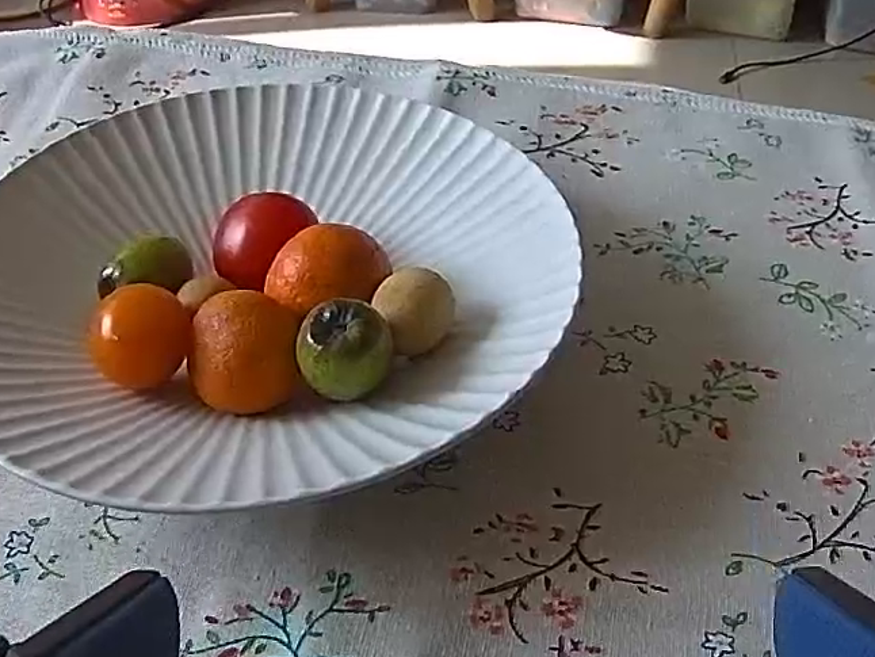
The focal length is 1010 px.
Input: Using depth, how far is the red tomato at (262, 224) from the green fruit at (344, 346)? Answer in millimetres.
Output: 77
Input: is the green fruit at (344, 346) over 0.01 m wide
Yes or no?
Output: yes
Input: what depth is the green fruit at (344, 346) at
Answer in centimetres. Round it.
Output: 27
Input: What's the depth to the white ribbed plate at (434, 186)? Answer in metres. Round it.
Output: 0.36
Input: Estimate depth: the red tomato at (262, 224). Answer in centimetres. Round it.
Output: 33
